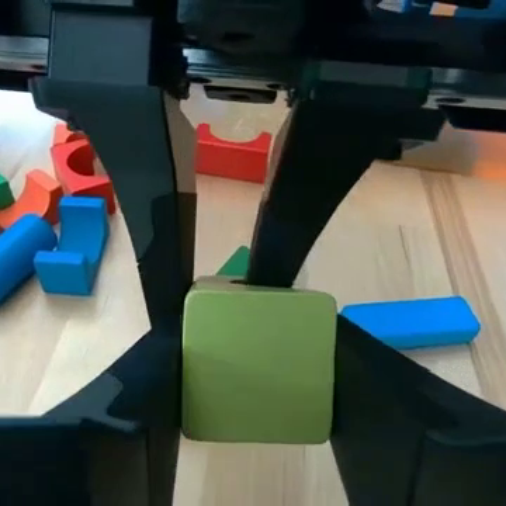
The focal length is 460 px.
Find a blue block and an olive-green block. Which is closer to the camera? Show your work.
Blue block: at (423, 322), depth ≈ 25.7 cm
Olive-green block: at (257, 332), depth ≈ 9.0 cm
Depths: 9.0 < 25.7
Closer to the camera: olive-green block
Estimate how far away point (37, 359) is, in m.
0.252
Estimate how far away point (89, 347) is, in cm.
25.8
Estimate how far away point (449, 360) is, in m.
0.258
